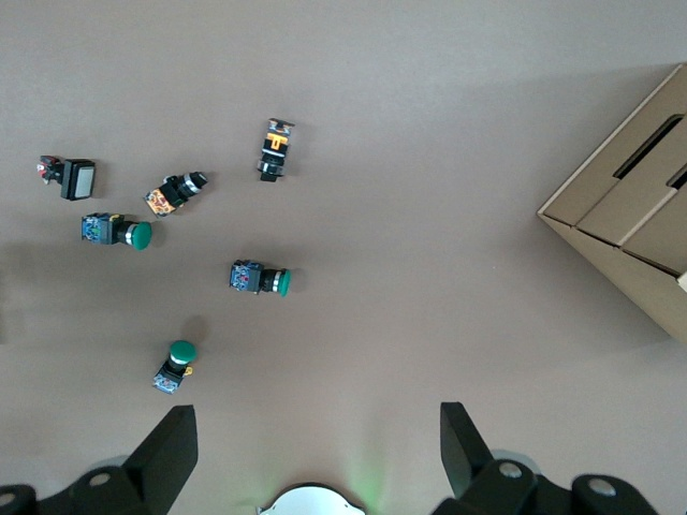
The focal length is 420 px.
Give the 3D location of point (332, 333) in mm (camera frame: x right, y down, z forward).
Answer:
(-21, 111, 623)

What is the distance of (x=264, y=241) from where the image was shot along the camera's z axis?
57.5cm

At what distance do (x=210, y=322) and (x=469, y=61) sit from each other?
1.633 feet

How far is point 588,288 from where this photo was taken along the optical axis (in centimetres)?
60.6

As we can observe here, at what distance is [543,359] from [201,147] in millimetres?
589

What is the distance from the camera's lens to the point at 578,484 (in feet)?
0.320

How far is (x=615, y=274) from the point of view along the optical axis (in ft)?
1.689

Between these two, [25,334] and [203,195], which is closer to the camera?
[203,195]

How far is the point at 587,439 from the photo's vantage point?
0.694 meters

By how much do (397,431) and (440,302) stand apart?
240 mm

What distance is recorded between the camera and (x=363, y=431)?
0.681 meters

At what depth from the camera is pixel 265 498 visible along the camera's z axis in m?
0.724

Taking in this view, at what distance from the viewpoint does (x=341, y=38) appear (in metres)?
0.495

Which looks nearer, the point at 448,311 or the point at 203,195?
the point at 203,195

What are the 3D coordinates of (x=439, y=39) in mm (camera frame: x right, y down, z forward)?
(113, -266, 497)

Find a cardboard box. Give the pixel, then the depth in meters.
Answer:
[633, 225], 0.402 meters

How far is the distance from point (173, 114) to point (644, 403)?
0.835 metres

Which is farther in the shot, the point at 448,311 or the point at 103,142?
the point at 448,311
